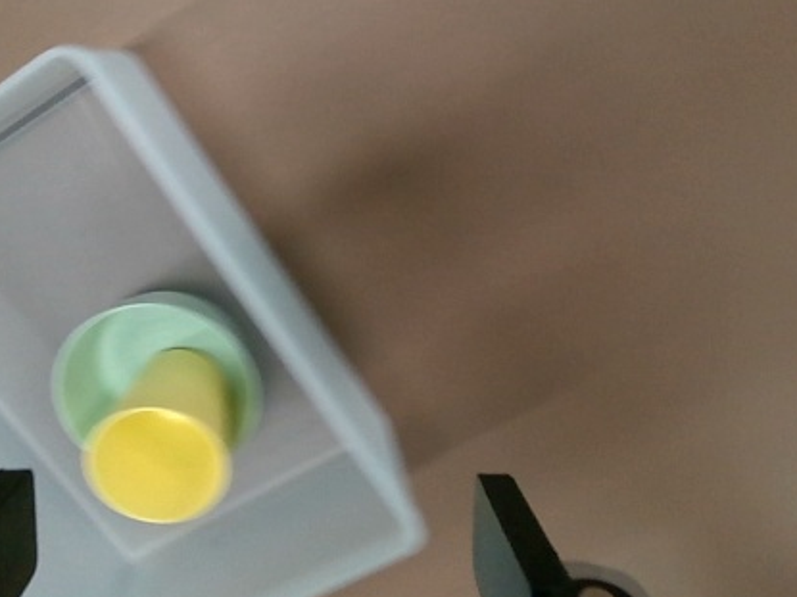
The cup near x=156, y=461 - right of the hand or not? no
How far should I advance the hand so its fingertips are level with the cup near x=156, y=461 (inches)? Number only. 9.1
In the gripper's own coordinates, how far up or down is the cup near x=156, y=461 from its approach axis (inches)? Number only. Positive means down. 3.9
